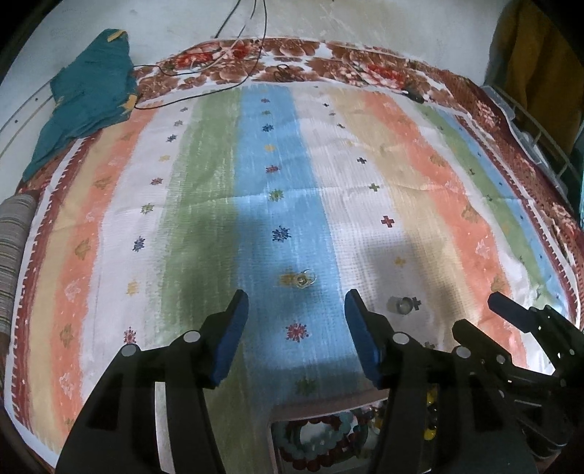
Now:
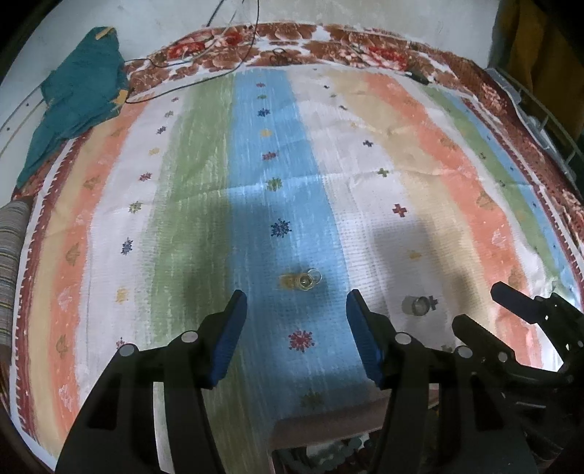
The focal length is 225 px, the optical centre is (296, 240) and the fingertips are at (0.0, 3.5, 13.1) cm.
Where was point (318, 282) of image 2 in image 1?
[313, 282]
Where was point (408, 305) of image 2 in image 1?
[393, 304]
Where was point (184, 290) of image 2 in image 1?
[193, 285]
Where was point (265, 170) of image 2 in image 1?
[269, 182]
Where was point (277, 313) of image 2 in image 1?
[276, 307]
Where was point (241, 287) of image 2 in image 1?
[244, 284]
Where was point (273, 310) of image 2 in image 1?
[273, 304]
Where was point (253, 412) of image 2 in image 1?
[252, 396]
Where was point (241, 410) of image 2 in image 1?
[241, 394]
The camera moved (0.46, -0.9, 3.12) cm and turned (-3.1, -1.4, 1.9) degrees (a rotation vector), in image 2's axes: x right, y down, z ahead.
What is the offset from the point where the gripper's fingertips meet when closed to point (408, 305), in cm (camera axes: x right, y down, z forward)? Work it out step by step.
Match in image 1: (393, 304)
Lens distortion: noticeable, but triangulation still works here
With the camera's turn undone = (393, 304) rotated by (3.1, 1.4, -1.9) degrees = (400, 288)
Parallax in y = 288 - 305 = -17 px
Pixels from centre = 288 - 240 = 48 px
Depth = (focal length × move down - pixels from centre × move ahead) / parallax = (225 × (-0.9) - 48 × 3.12) / (-17) = (-202.5 - 149.76) / (-17) = -352.26 / (-17) = 20.7 cm
Right of the camera ≈ 11.8 cm
Down from the camera ≈ 6.8 cm
Offset = (right, down, depth) - fingertips = (11.8, 6.8, 20.7) - (0.0, 3.5, 13.1) = (11.8, 3.3, 7.6) cm
Between the fingers? no
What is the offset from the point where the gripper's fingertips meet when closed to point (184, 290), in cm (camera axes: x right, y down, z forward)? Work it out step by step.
Match in image 1: (193, 285)
Lens distortion: too large to triangulate
Estimated depth ≈ 19.8 cm
Right of the camera ≈ -10.9 cm
Down from the camera ≈ 4.9 cm
Offset = (right, down, depth) - fingertips = (-10.9, 4.9, 19.8) - (0.0, 3.5, 13.1) = (-10.9, 1.4, 6.7) cm
Between the fingers? no
